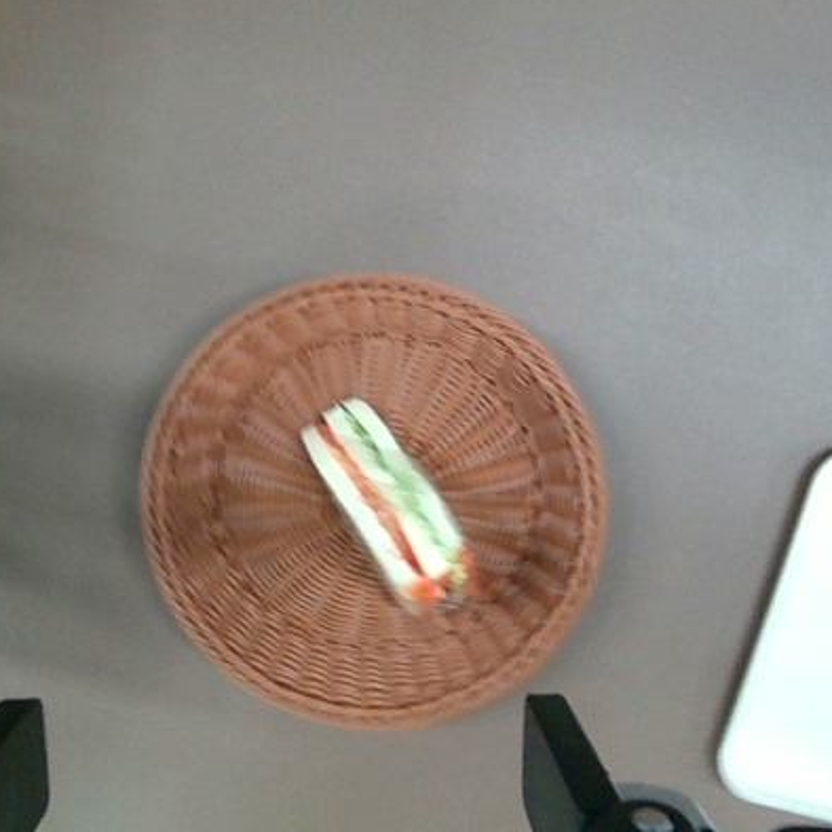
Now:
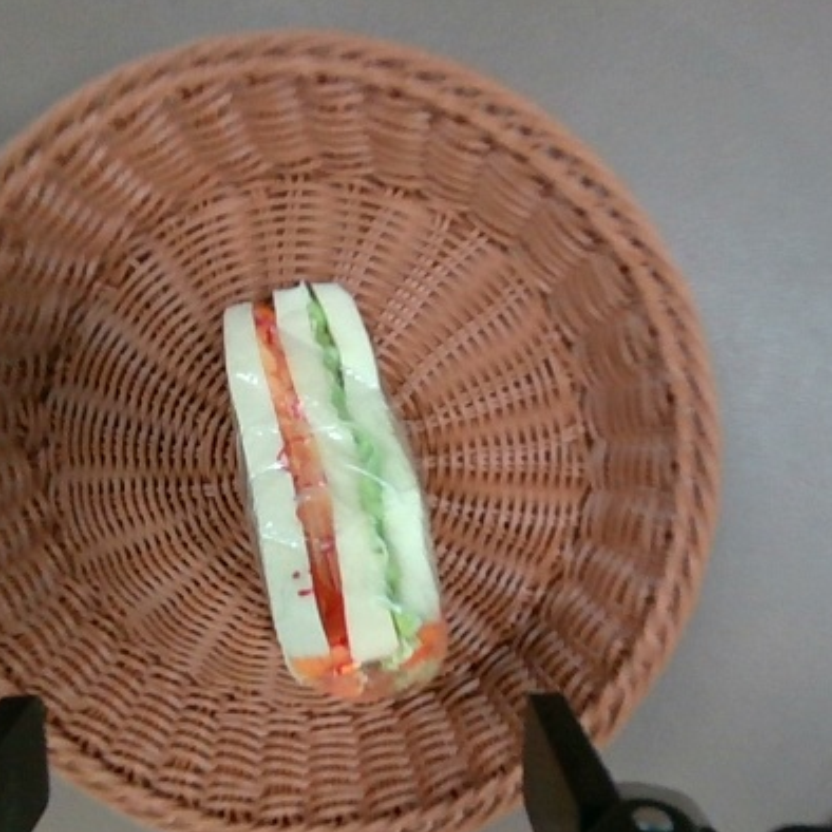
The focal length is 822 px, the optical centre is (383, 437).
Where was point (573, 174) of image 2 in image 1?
[456, 306]
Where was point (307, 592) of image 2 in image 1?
[398, 557]
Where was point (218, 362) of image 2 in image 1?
[309, 463]
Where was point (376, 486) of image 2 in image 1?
[414, 497]
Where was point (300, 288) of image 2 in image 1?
[336, 407]
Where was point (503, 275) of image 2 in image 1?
[442, 359]
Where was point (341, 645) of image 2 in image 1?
[422, 574]
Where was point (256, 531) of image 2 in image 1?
[363, 539]
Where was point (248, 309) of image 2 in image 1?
[312, 428]
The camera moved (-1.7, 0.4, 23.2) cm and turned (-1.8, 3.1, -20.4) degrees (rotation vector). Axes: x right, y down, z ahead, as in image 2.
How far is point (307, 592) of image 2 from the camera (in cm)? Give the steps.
In image 1: (398, 557)
Lens distortion: small
Corrected for the turn = (398, 557) rotated by (1.8, -3.1, 20.4) degrees = (316, 521)
Shift in y = 521 - 592 = -71 px
Pixels from centre = 521 - 437 = 84 px
Depth = (focal length · move down - pixels from centre · move ahead) / shift = (822 · 0.4 - 84 · 23.2) / (-71) = (328.8 - 1948.8) / (-71) = -1620 / (-71) = 22.8 cm
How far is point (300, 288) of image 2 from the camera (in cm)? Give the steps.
In image 1: (336, 407)
Lens distortion: small
Corrected for the turn = (336, 407) rotated by (1.8, -3.1, 20.4) degrees = (310, 359)
Shift in y = 359 - 288 = 71 px
Pixels from centre = 359 - 437 = -78 px
Depth = (focal length · move down - pixels from centre · move ahead) / shift = (822 · 0.4 - (-78) · 23.2) / 71 = (328.8 - (-1809.6)) / 71 = 2138.4 / 71 = 30.1 cm
